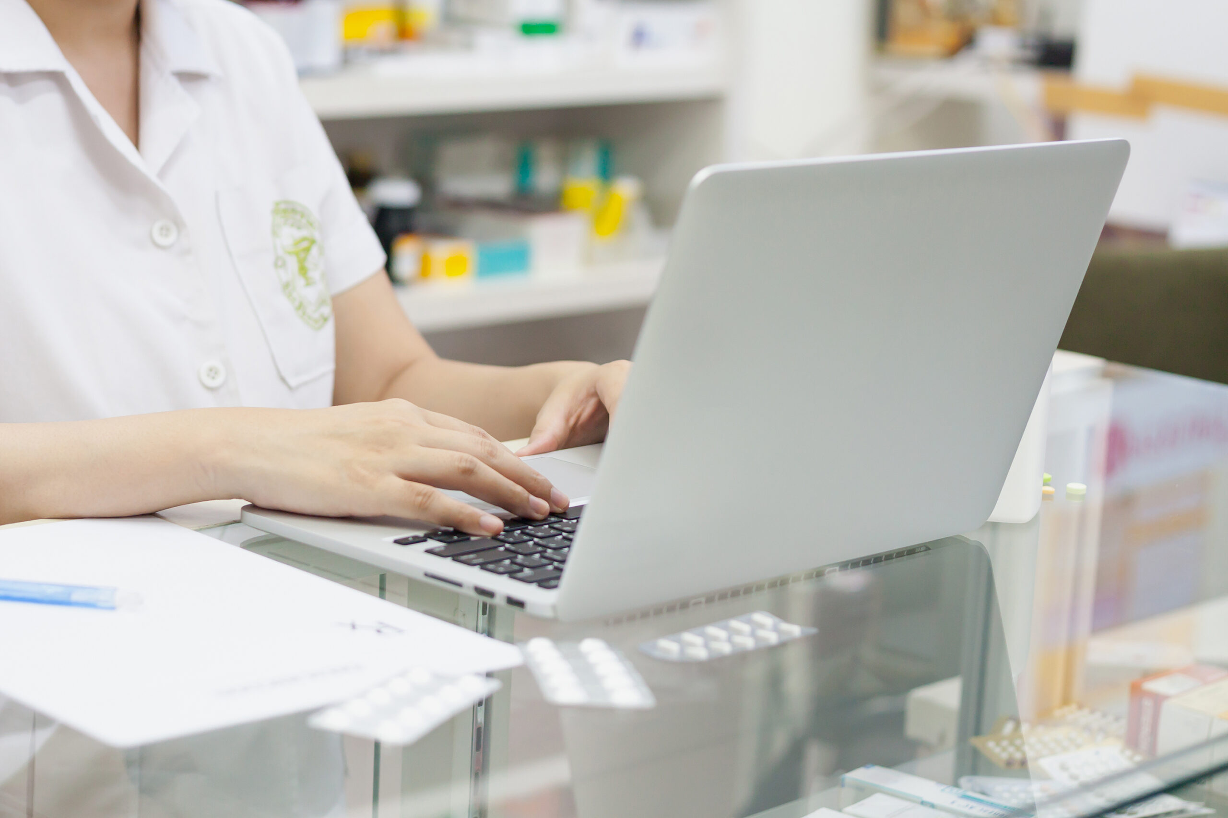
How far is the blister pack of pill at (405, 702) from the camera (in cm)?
114.0
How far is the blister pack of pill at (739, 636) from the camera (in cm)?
122.9
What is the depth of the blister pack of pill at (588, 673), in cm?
118.2
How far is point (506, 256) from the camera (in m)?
3.388
